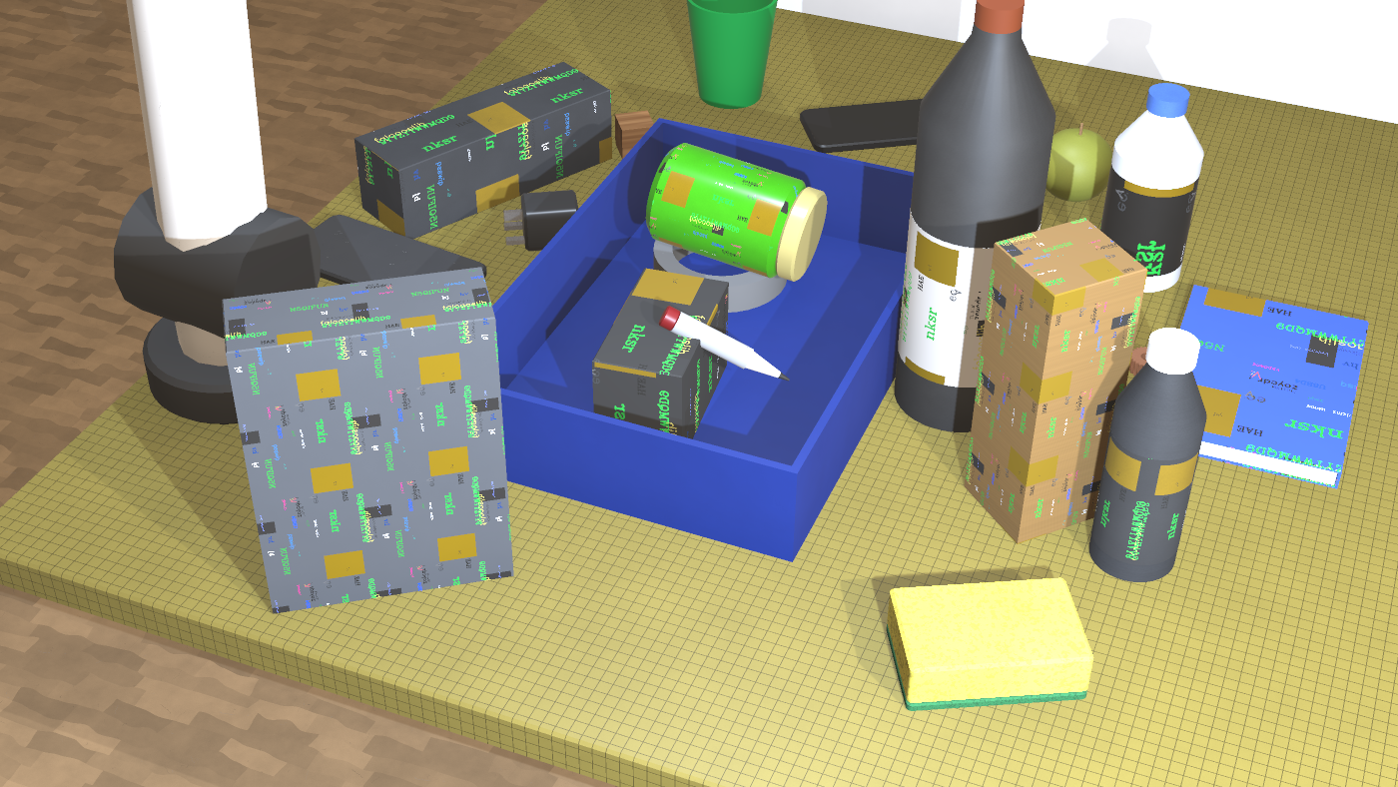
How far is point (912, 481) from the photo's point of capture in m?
1.273

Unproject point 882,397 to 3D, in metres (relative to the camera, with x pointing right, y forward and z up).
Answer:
(0.132, 1.342, -0.003)

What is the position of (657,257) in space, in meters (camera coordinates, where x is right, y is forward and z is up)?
(-0.032, 1.442, 0.106)

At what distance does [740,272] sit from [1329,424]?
457mm

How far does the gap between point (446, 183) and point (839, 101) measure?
0.397 meters

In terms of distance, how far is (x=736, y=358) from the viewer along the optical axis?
4.180ft

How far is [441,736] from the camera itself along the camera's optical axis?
7.539ft

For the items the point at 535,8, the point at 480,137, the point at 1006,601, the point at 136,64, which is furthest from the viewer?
the point at 535,8

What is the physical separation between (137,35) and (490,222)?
405mm

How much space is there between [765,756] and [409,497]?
0.267 meters

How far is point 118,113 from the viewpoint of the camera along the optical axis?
3531mm

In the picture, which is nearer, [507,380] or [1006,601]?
[1006,601]

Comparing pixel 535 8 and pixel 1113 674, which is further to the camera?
pixel 535 8

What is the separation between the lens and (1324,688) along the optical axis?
1.123 m

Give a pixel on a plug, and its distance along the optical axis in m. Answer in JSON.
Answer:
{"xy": [540, 218], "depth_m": 1.475}

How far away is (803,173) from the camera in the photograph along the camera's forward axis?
1488 mm

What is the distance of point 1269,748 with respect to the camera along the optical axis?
108.5cm

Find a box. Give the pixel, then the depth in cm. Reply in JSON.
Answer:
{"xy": [483, 150], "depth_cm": 151.2}

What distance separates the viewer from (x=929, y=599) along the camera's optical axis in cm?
113.0
